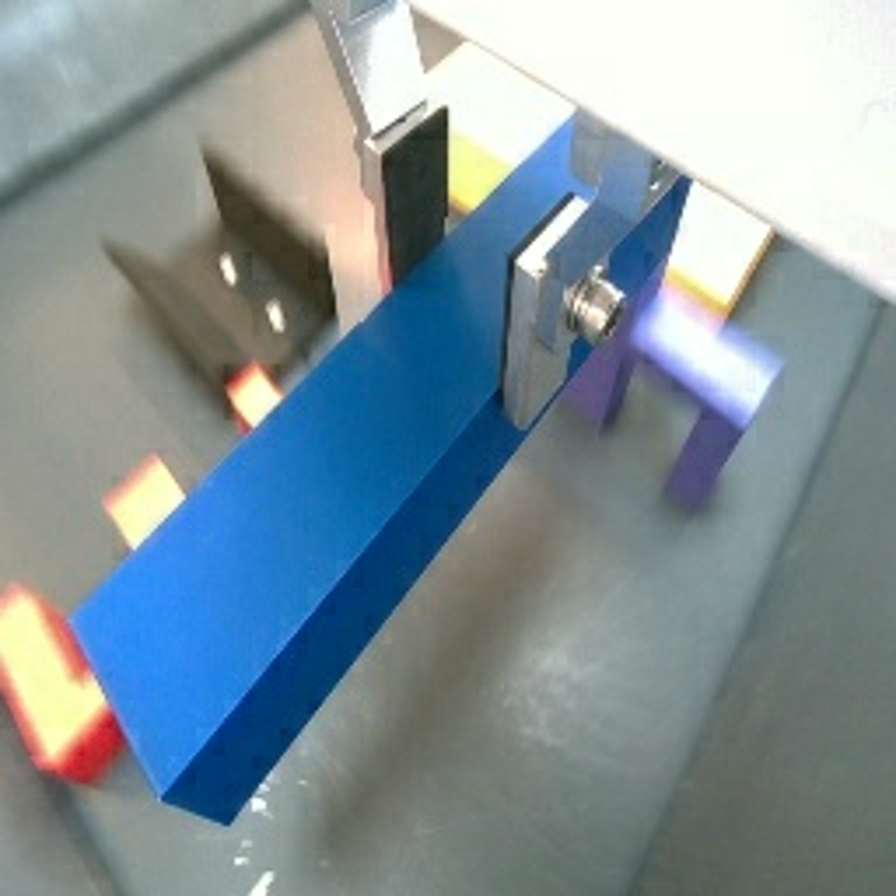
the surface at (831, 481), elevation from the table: 1.7 centimeters
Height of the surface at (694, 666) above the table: 0.0 centimeters
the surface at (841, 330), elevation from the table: 0.0 centimeters
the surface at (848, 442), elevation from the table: 1.8 centimeters
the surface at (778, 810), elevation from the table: 3.8 centimeters
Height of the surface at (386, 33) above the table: 20.5 centimeters
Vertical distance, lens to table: 26.5 centimeters
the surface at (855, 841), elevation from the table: 5.6 centimeters
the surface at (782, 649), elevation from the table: 2.3 centimeters
